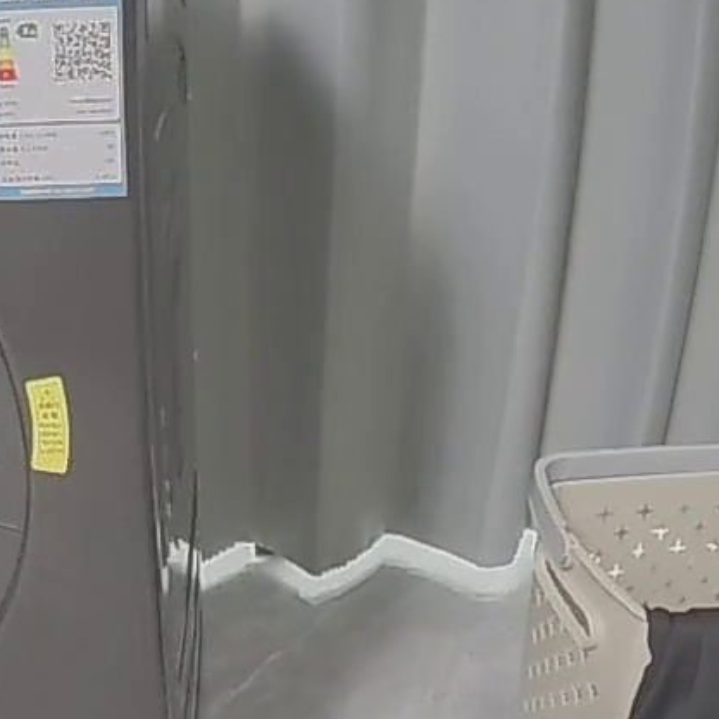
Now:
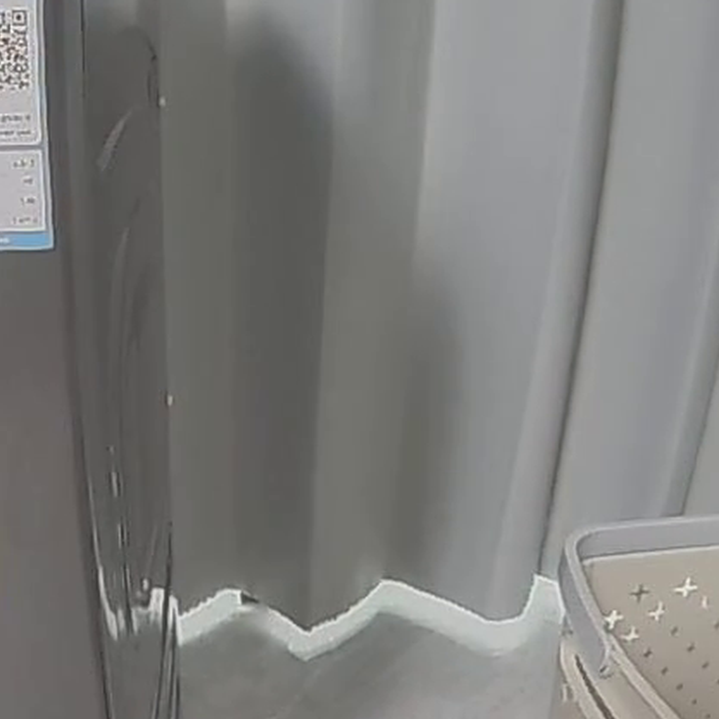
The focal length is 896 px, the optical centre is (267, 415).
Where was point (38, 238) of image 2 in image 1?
[117, 189]
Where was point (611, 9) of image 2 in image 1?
[581, 11]
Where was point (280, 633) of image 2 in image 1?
[291, 580]
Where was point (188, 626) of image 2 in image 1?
[208, 574]
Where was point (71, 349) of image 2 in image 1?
[138, 272]
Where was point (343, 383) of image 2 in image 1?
[347, 347]
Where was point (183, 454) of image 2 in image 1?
[203, 411]
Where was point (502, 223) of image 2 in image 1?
[487, 203]
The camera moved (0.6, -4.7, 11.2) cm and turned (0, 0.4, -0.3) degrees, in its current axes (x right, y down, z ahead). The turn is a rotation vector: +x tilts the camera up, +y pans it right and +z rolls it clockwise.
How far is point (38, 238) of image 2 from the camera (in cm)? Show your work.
Match in image 1: (117, 189)
Lens distortion: small
Corrected for the turn = (117, 189) rotated by (0, -0.4, 0.3) degrees = (112, 188)
Parallax in x = 112 - 38 = 74 px
Pixels from centre = 112 - 267 = -155 px
Depth = (focal length × move right - pixels from centre × move ahead) / parallax = (896 × 0.6 - (-155) × 11.2) / 74 = (537.6 - (-1736)) / 74 = 2273.6 / 74 = 30.7 cm
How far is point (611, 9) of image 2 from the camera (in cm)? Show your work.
Match in image 1: (581, 11)
Lens distortion: too large to triangulate
Depth ≈ 81.2 cm
